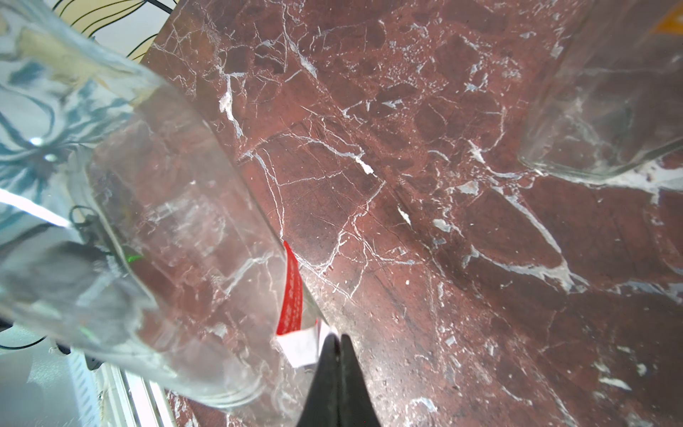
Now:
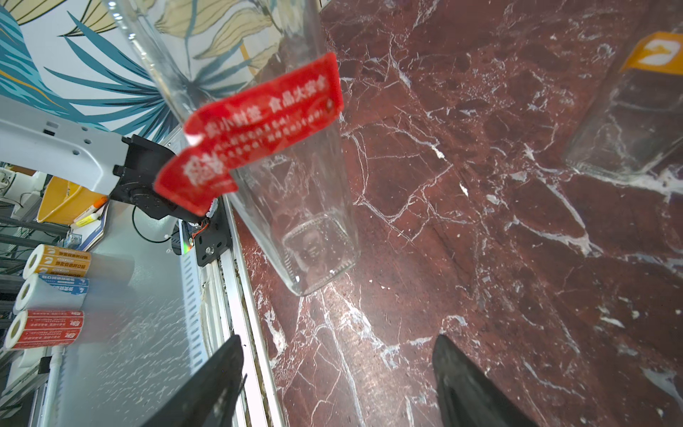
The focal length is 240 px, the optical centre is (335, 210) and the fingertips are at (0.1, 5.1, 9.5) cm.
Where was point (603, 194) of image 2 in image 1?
[576, 200]
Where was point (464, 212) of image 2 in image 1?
[409, 249]
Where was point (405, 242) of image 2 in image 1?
[343, 300]
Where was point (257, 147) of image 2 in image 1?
out of view
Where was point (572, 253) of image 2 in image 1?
[551, 291]
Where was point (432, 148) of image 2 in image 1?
[356, 160]
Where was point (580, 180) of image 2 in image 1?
[544, 184]
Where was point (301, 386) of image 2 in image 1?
out of view
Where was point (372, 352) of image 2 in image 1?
out of view
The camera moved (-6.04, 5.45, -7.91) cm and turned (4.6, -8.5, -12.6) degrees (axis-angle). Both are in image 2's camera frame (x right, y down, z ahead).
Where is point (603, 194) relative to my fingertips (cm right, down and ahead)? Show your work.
In image 1: (576, 200)
Lens distortion: small
With the camera's turn undone = (576, 200) rotated by (-4.6, 8.5, 12.6) degrees = (657, 287)
Parallax in y = 287 − 194 = 93 px
Pixels from centre = 287 − 210 = 77 px
Depth = (focal length × move down − pixels from centre × move ahead) / parallax = (240 × 5.45 − 77 × (-7.91)) / 93 = (1308 − (-609.07)) / 93 = 1917.07 / 93 = 20.6 cm
Right of the camera = (x − centre x) × depth / focal length = (603 − 335) × 20.6 / 240 = 23.0 cm
Down from the camera = (y − centre y) × depth / focal length = (194 − 210) × 20.6 / 240 = -1.4 cm
From the fingertips = (right, down, depth) − fingertips = (23.0, -1.4, 20.6) − (0.1, 5.1, 9.5) = (22.9, -6.5, 11.1) cm
Between the fingers? no
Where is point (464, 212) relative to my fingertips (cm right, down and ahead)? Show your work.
In image 1: (409, 249)
Lens distortion: small
With the camera's turn undone = (409, 249) rotated by (-4.6, 8.5, 12.6) degrees = (438, 292)
Parallax in y = 292 − 212 = 80 px
Pixels from centre = 292 − 210 = 82 px
Depth = (focal length × move down − pixels from centre × move ahead) / parallax = (240 × 5.45 − 82 × (-7.91)) / 80 = (1308 − (-648.62)) / 80 = 1956.62 / 80 = 24.5 cm
Right of the camera = (x − centre x) × depth / focal length = (464 − 335) × 24.5 / 240 = 13.2 cm
Down from the camera = (y − centre y) × depth / focal length = (212 − 210) × 24.5 / 240 = 0.2 cm
From the fingertips = (right, down, depth) − fingertips = (13.2, 0.2, 24.5) − (0.1, 5.1, 9.5) = (13.1, -4.9, 15.0) cm
Between the fingers? no
